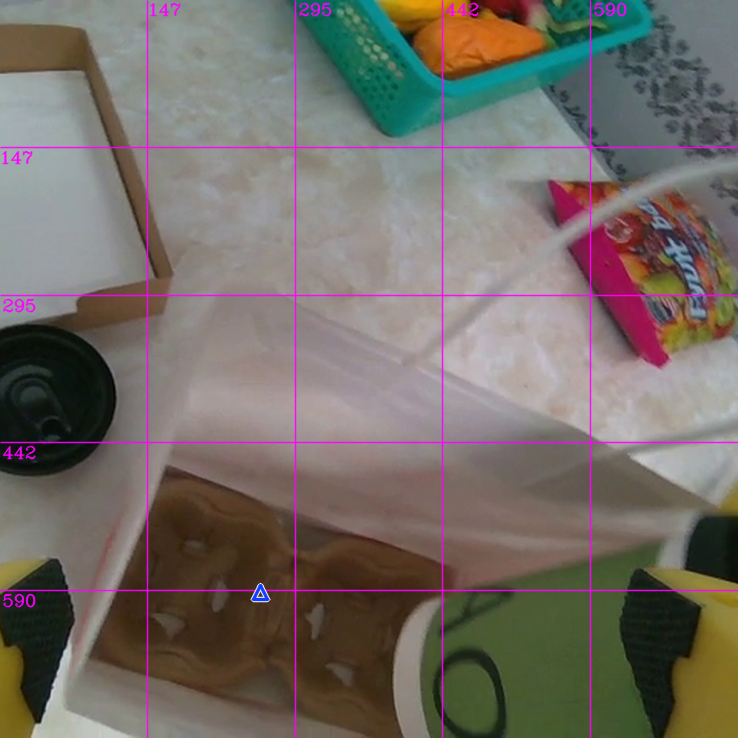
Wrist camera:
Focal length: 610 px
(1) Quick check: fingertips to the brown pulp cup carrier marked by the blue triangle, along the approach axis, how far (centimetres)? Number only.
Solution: 20.2
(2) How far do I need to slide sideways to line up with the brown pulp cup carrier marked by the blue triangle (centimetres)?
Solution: 5.2 to the left
